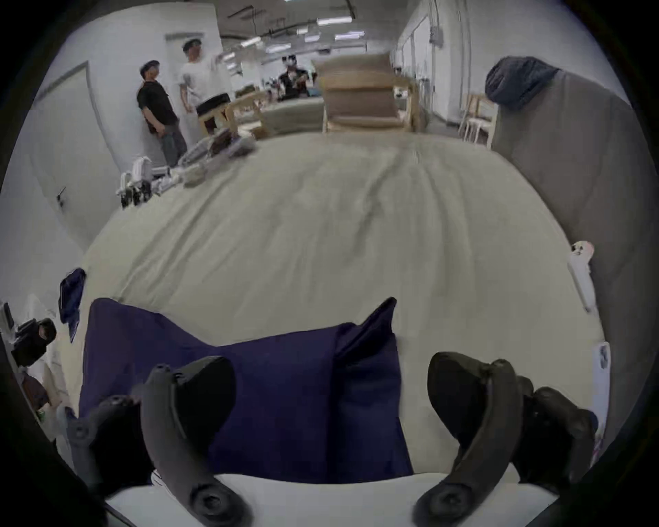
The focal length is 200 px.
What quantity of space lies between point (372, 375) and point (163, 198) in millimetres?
686

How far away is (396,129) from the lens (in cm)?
85.0

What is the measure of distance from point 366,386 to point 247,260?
0.671 ft

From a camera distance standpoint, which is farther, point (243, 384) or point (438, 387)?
point (243, 384)

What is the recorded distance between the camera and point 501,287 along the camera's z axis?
0.185 meters

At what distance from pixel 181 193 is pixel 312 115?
1474 mm

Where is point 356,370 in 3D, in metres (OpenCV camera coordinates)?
(0.024, 0.094, 0.156)

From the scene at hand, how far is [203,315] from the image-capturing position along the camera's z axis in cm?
20.2

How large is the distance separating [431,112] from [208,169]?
429.8 cm

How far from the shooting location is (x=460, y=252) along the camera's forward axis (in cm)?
22.4

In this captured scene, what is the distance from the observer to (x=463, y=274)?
204mm

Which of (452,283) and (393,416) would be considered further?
(452,283)

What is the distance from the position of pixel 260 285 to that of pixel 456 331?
0.223 m

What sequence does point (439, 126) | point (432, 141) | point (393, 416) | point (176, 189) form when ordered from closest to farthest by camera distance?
point (393, 416), point (176, 189), point (432, 141), point (439, 126)

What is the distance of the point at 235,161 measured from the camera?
49.8 centimetres

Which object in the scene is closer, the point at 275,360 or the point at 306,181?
the point at 275,360

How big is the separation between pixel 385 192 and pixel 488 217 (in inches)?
7.64

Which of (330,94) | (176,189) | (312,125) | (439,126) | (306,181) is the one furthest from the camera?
(439,126)

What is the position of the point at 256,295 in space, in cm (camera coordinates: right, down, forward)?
(-8.3, 3.6, 21.3)

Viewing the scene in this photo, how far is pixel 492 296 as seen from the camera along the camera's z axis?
0.590 ft

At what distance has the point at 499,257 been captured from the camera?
0.693ft

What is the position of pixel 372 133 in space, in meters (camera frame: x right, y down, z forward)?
(0.147, -0.447, 0.561)

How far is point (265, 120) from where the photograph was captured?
1084 mm
